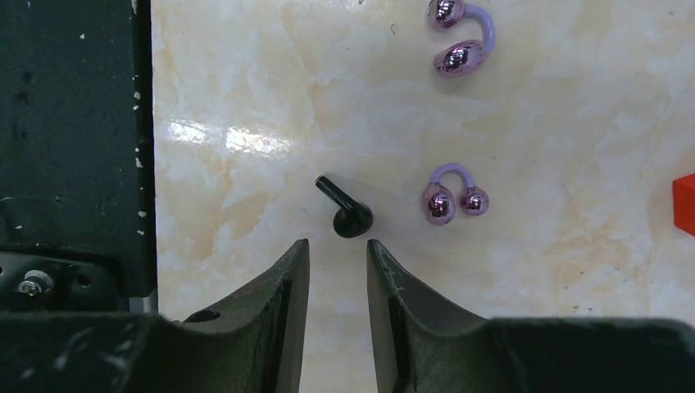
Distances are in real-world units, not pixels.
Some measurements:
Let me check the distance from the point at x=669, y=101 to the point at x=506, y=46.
Roughly 75 mm.

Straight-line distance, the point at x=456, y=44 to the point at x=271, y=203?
Straight line: 102 mm.

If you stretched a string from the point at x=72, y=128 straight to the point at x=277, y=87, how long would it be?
It comes to 90 mm.

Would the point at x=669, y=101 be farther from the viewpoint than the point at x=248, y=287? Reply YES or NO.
YES

